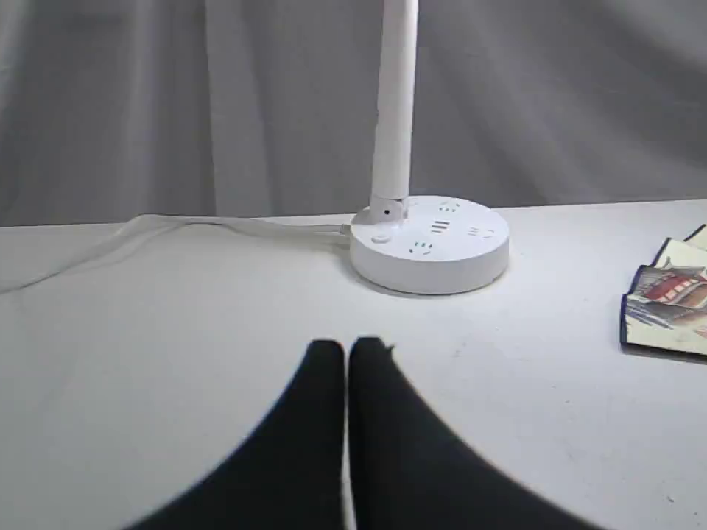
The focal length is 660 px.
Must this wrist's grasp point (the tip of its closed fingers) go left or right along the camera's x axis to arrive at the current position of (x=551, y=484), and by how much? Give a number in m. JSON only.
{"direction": "right", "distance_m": 0.109}

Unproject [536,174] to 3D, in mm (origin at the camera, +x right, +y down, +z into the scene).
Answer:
(406, -201, 1477)

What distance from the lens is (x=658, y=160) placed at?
1455mm

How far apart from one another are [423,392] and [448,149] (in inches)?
42.28

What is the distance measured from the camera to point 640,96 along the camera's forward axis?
139.6 cm

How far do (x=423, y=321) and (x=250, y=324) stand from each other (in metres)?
0.135

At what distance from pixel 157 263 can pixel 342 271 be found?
174mm

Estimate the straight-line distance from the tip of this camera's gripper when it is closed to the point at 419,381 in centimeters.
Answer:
33.9

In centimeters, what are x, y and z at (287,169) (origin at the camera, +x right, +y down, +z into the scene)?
(-13.8, -20.0, 137.9)

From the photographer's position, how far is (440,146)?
1448 mm

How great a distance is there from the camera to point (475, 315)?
1.722 ft

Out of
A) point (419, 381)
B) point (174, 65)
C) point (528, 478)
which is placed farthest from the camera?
point (174, 65)

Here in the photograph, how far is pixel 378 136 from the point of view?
0.570 metres

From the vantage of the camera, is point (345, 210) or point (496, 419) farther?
point (345, 210)

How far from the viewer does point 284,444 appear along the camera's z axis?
81 mm

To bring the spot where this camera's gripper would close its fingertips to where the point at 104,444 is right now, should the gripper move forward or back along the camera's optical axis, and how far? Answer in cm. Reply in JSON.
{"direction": "forward", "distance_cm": 28.5}

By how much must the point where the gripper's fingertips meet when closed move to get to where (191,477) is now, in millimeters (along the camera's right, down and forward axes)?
(-90, 97, 259)

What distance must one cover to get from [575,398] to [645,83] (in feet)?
3.776

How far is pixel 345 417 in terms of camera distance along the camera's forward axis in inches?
3.99

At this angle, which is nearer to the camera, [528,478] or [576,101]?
[528,478]

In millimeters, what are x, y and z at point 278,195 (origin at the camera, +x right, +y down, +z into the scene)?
(-160, -148, 1404)

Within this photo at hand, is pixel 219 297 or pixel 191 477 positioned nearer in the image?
pixel 191 477

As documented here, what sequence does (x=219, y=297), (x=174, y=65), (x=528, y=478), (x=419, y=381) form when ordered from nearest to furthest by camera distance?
(x=528, y=478)
(x=419, y=381)
(x=219, y=297)
(x=174, y=65)

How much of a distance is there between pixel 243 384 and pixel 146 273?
0.197m

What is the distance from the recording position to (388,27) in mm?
524

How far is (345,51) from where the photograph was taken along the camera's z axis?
1.286 meters

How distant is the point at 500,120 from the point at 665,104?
0.338 metres
